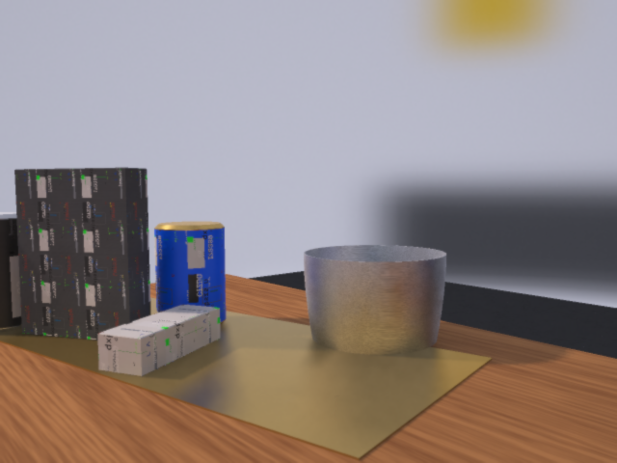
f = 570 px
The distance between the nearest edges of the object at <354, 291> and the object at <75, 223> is 6.1 inches.
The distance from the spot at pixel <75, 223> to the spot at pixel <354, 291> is 11.0 inches.
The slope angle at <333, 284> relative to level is 87°.
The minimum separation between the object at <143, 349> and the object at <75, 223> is 1.1 inches.
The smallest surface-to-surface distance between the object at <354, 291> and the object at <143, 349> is 3.4 inches.
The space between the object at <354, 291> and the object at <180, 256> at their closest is 3.7 inches.
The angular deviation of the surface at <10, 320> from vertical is 0°.
